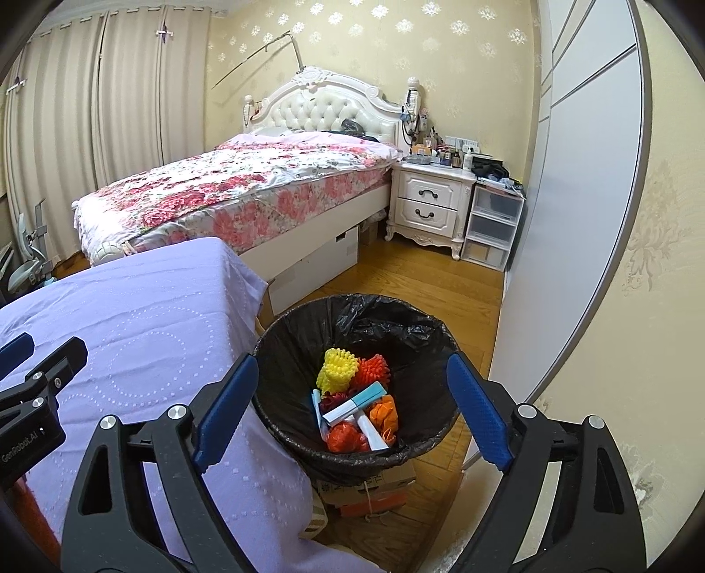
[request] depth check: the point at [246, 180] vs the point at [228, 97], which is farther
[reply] the point at [228, 97]
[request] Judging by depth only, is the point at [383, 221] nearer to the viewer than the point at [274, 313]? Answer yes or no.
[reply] no
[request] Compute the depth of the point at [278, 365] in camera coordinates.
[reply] 0.351 m
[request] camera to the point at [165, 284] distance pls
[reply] 0.317 m
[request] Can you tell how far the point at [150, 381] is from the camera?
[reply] 0.189 m
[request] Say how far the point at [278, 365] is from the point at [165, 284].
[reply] 0.199 m
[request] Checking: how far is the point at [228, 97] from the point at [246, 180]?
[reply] 2.706 m
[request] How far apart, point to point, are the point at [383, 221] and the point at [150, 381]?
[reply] 1.802 m
